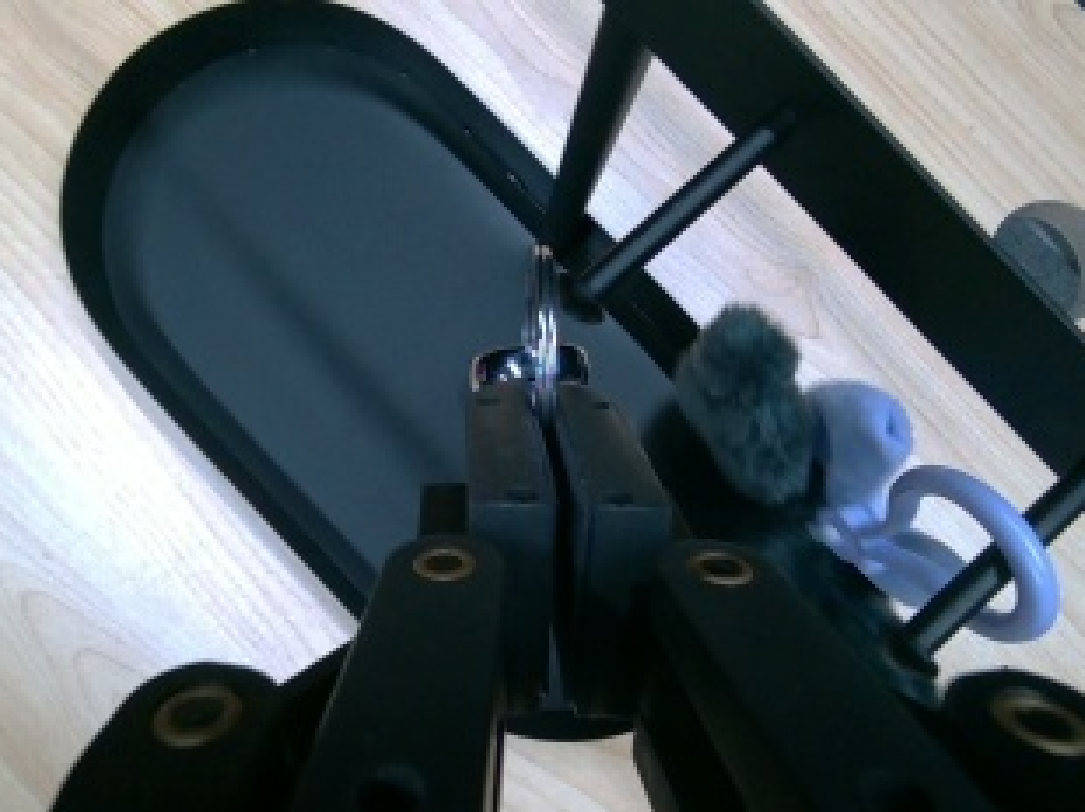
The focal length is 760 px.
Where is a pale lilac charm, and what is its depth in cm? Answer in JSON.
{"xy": [897, 526], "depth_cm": 15.0}
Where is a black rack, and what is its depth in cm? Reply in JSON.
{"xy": [922, 225], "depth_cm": 10.4}
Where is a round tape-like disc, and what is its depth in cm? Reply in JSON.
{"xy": [1055, 253], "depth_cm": 29.7}
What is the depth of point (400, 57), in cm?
28.0
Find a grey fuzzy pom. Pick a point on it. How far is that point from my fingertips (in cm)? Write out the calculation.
Where the fingertips would meet: at (534, 478), depth: about 11.2 cm
Grey fuzzy pom: at (743, 397), depth: about 15.1 cm
Forward = object depth - fingertip depth = 15.1 - 11.2 = 3.9 cm
Right of the fingertips: about 4.5 cm
Down from the fingertips: about -1.3 cm
Total distance = sqrt(forward^2 + right^2 + down^2) = sqrt(3.9^2 + 4.5^2 + (-1.3)^2) = 6.1 cm
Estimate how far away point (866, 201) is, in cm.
11.0
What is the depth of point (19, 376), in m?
0.289
